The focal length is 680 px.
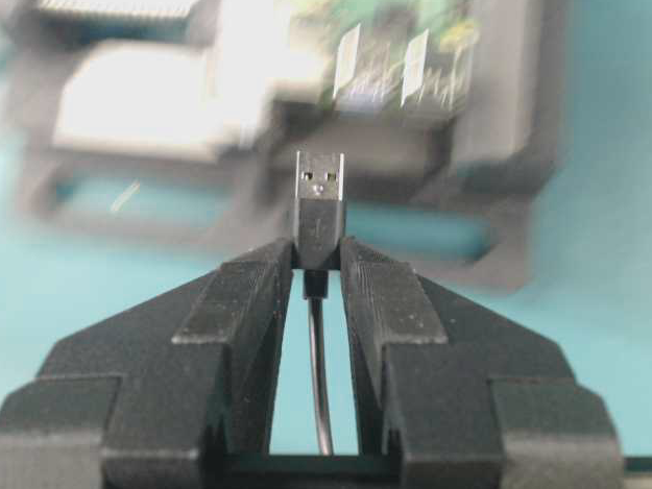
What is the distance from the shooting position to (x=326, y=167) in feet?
0.534

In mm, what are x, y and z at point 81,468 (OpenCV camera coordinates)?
(-24, 22, 65)

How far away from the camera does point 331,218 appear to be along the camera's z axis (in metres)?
0.162

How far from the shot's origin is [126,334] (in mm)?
87

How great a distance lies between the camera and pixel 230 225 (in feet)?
0.854

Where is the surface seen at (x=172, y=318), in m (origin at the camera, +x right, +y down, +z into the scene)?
(-0.021, 0.010, 0.092)

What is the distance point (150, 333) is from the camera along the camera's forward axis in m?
0.087

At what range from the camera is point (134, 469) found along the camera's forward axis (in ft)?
0.215

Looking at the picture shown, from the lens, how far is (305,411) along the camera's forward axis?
0.294 meters

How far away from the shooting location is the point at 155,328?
8.8 centimetres

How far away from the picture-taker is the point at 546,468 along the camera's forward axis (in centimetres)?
6.6

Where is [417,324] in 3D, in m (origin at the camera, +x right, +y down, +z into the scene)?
(0.013, 0.011, 0.093)

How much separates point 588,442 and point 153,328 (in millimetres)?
54
